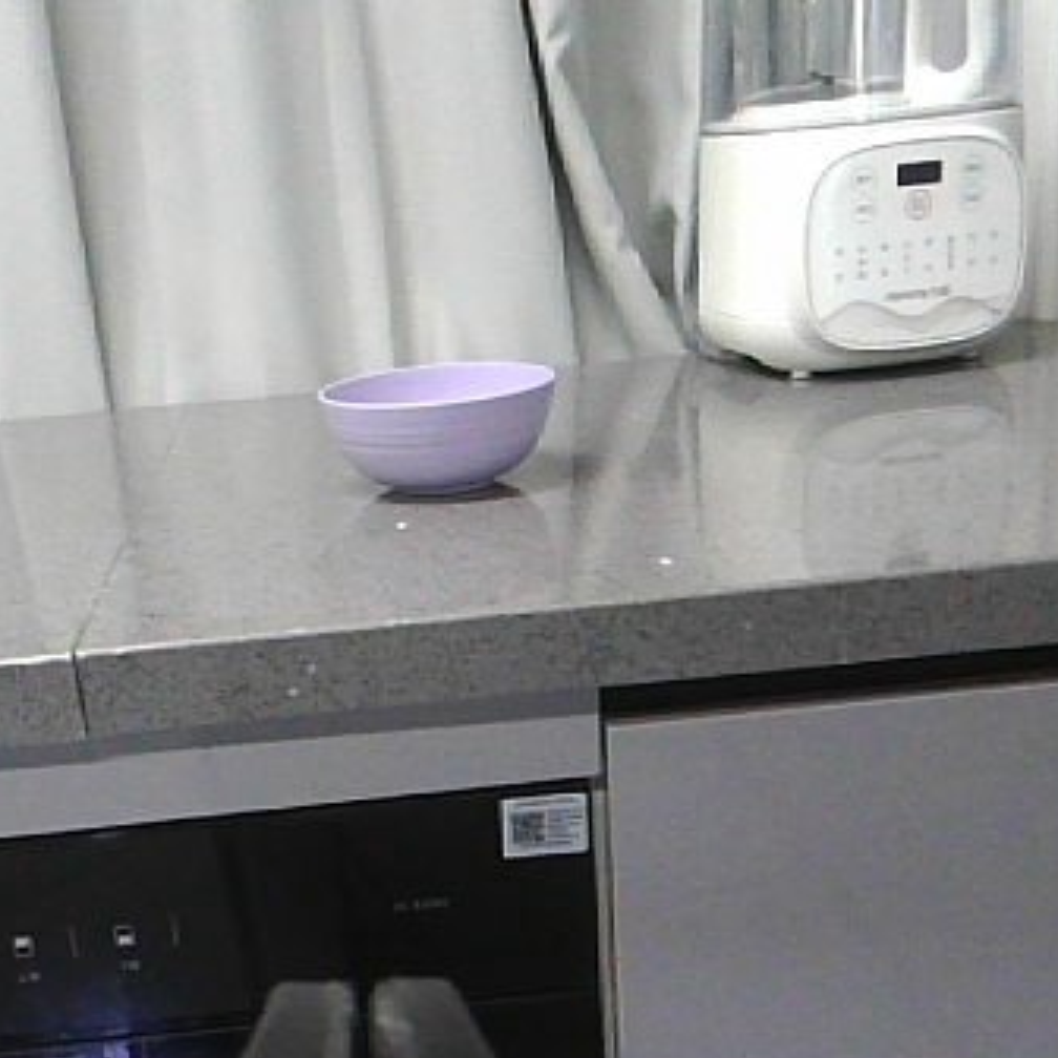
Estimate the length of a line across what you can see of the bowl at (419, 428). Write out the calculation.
Physical size ≈ 11.4 cm
Endpoints: (332, 428), (540, 428)
Size in pixels = 540 − 332 = 208 px
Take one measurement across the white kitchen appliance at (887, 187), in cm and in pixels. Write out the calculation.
Physical size ≈ 21.8 cm
Endpoints: (700, 187), (1021, 187)
Size in pixels = 1021 − 700 = 321 px
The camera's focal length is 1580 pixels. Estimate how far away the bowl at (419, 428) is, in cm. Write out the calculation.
Distance = focal length × physical size / size in pixels = 1580 × 11.4 / 208 = 86.6 cm
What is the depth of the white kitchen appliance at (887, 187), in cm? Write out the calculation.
Distance = focal length × physical size / size in pixels = 1580 × 21.8 / 321 = 107.3 cm
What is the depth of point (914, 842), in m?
0.73
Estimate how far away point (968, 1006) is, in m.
0.77
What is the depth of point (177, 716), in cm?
68.7
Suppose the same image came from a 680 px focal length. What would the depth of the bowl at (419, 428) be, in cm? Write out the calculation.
Distance = focal length × physical size / size in pixels = 680 × 11.4 / 208 = 37.3 cm
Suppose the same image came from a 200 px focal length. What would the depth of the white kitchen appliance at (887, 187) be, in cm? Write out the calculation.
Distance = focal length × physical size / size in pixels = 200 × 21.8 / 321 = 13.6 cm
